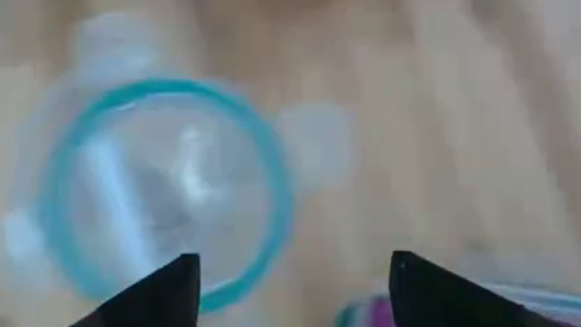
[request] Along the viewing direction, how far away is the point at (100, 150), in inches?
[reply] approximately 11in
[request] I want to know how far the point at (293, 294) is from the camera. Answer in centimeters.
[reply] approximately 28cm
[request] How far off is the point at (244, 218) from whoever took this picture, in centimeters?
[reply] approximately 29cm
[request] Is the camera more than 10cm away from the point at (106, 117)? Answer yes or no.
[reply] yes
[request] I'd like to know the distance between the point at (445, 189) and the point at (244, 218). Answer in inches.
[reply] approximately 5in
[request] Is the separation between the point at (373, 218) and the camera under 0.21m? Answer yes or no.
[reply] no
